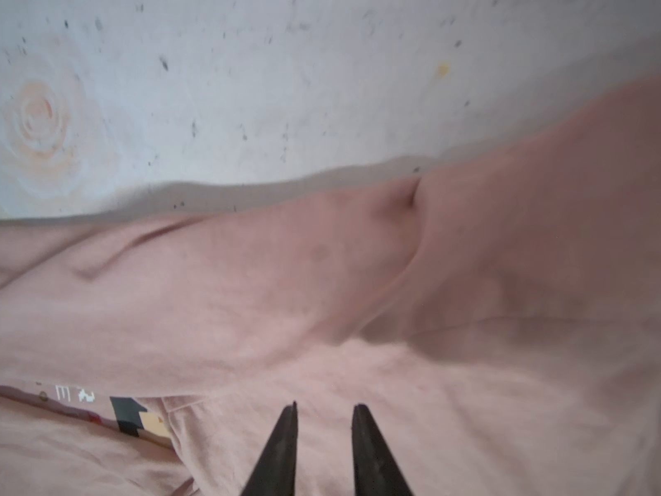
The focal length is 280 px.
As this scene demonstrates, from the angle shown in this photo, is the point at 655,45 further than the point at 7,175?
No

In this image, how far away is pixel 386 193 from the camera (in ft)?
0.370

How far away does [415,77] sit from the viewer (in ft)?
0.381

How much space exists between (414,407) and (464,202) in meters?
0.089

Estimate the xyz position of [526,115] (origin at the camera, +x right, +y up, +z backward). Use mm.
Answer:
(75, 47, -111)

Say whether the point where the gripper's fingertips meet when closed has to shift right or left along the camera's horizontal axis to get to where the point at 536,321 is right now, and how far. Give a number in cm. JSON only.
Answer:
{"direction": "right", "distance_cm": 8.2}

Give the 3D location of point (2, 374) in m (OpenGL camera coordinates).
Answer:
(-0.234, -0.084, -0.188)

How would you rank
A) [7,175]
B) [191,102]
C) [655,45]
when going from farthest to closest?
[7,175], [191,102], [655,45]

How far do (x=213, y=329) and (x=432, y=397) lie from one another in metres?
0.107

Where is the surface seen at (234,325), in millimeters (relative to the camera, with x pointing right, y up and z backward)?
(-46, -35, -130)

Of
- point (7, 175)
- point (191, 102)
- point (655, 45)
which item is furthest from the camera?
point (7, 175)

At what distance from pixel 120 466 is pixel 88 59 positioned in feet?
0.727

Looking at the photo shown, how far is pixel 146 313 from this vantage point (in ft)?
0.468

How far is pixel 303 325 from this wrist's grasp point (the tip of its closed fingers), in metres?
0.041

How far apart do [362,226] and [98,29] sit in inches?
6.22

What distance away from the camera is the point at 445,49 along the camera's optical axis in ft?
0.369

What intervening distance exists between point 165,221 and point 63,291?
8.4 centimetres

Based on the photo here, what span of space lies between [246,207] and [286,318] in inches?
2.16

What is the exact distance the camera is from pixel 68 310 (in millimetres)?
156

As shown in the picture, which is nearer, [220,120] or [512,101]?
[512,101]

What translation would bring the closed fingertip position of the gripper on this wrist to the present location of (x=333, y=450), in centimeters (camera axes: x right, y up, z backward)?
(0.4, -4.4, -4.9)

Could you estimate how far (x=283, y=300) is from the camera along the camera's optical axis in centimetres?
12.4

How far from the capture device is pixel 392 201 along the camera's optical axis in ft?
0.369

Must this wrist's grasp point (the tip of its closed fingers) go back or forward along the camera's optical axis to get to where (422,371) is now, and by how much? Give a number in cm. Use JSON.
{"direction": "forward", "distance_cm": 2.7}

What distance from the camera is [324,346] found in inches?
4.91

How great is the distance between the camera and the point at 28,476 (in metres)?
0.213

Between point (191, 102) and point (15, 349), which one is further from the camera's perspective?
point (15, 349)
